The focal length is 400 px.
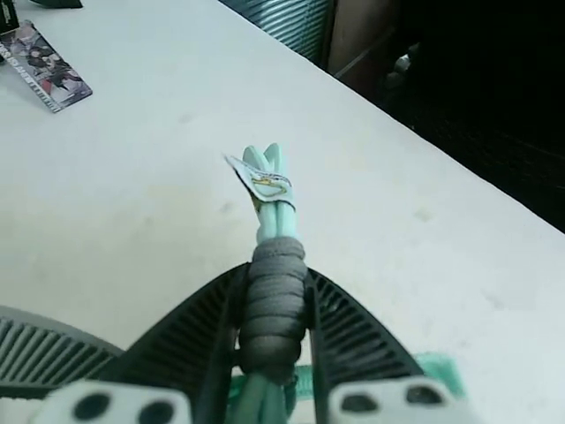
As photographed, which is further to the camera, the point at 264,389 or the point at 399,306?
the point at 399,306

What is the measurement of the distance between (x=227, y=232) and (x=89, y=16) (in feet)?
1.11

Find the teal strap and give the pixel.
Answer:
(264, 168)

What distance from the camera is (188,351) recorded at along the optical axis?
9.1 centimetres

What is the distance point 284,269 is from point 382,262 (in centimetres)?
28.0

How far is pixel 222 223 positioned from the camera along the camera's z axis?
0.38 m

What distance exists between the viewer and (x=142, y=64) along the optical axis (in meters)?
0.46

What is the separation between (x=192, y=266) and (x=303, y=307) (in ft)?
0.80

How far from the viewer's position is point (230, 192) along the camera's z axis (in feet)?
1.30

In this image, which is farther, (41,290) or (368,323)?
(41,290)

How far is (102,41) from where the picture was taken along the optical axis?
1.540ft

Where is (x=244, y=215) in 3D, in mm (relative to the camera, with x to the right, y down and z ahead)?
(-44, 3, 387)

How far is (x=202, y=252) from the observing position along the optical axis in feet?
1.17

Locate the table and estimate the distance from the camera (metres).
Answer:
(132, 193), 0.373 metres

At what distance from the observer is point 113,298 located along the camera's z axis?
321 millimetres

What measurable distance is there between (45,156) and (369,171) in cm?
33.0

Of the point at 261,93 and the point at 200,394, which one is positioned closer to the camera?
the point at 200,394

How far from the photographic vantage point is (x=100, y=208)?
35.9 cm

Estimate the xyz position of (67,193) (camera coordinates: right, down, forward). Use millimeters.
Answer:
(-201, -16, 360)
